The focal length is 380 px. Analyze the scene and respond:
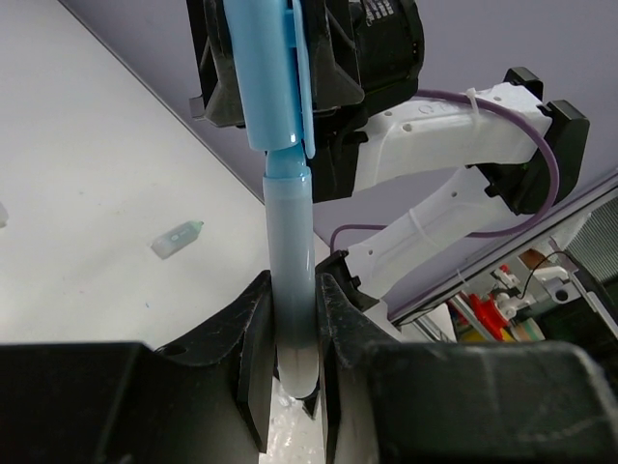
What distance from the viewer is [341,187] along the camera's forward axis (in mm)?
309

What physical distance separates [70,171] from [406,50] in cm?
39.4

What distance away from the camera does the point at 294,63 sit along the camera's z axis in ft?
0.32

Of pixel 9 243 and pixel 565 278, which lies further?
pixel 565 278

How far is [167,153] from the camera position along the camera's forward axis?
60.2 cm

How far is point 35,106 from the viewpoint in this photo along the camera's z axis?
45.3cm

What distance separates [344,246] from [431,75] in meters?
0.37

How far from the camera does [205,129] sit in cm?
74.6

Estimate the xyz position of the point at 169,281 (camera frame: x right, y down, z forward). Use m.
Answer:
(-0.169, 0.053, 0.448)

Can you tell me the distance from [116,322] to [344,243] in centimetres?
52.5

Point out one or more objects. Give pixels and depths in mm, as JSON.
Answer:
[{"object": "slim plastic pen", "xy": [287, 208], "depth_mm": 108}]

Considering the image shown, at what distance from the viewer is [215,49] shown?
3.99 inches

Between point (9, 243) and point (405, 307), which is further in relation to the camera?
point (405, 307)

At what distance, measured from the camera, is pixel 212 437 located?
0.05 meters

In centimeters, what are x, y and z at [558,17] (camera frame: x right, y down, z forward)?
(37.6, -33.4, 57.0)

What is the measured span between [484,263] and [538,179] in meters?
0.42

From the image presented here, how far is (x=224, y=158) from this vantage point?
0.77 meters

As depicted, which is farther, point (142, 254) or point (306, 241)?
point (142, 254)
